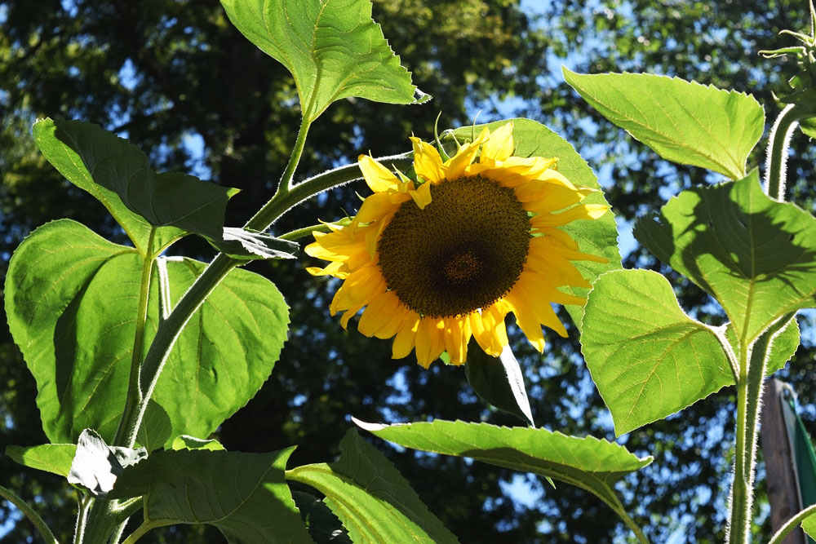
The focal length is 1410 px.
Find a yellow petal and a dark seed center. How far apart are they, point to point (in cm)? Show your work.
Yellow petal: at (429, 340), depth ≈ 123.9 cm
Dark seed center: at (455, 248), depth ≈ 118.6 cm
Offset in the image plane ≈ 8.3 cm
Depth offset = 123.9 − 118.6 = 5.3 cm
Total distance = √(offset in the image plane² + depth offset²) = √(8.3² + 5.3²) = 9.8 cm
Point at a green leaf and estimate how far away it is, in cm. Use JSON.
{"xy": [523, 451], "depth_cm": 98.3}
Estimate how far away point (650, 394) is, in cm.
112.7
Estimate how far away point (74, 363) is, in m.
1.301
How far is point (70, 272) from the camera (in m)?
1.308
